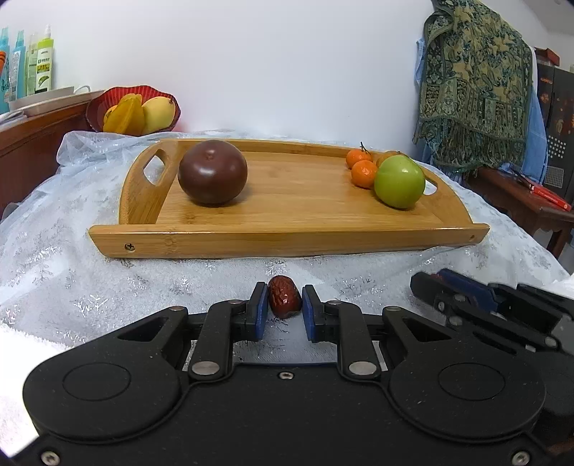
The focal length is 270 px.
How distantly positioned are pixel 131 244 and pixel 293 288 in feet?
0.381

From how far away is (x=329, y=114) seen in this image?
2.353 feet

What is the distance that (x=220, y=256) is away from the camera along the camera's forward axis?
18.7cm

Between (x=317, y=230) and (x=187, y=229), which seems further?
(x=317, y=230)

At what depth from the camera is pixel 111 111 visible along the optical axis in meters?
0.443

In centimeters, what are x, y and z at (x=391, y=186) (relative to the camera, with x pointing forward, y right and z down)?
(26.8, 11.3, -4.1)

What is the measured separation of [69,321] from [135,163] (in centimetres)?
16.1

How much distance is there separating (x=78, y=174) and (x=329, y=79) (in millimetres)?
653

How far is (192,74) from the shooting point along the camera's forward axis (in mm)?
587

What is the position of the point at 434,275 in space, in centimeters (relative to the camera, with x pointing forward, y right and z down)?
(16.3, 10.3, 3.5)

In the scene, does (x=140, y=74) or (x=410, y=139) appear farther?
(x=410, y=139)

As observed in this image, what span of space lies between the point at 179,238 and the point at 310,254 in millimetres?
97

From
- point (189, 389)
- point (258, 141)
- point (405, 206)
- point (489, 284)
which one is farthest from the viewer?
point (258, 141)

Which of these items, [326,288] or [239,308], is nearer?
[239,308]

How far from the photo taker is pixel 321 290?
0.591 feet

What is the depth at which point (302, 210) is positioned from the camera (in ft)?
0.836

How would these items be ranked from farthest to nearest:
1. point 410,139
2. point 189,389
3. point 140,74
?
point 410,139 → point 140,74 → point 189,389

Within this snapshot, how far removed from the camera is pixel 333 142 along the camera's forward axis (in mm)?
761

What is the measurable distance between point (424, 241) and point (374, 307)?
0.314 feet

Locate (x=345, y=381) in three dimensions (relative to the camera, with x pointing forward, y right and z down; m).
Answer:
(0.056, 0.014, 0.038)

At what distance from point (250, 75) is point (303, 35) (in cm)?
18.4

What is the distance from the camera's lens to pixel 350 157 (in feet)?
1.224

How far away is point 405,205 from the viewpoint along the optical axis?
27.6 cm
